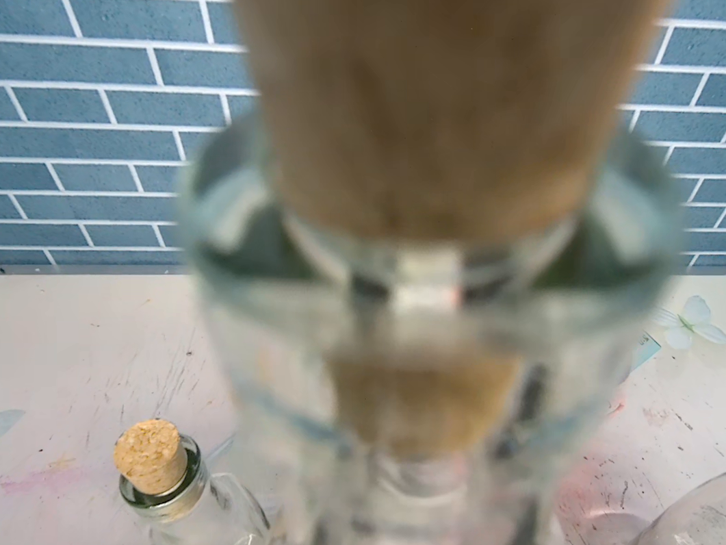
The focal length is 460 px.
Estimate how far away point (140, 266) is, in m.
0.603
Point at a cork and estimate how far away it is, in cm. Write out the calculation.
Location: (148, 450)
Edges: (135, 425), (168, 491)
Size in the image = sqrt((168 - 135)^2 + (491 - 425)^2) = 74 px
Physical size ≈ 2.7 cm
Depth = focal length * physical size / size in the image = 460 * 2.7 / 74 = 16.8 cm
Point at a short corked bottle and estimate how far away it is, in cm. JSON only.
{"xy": [203, 515], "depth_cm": 20.1}
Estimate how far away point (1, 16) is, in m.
0.419
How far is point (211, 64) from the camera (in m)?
0.458
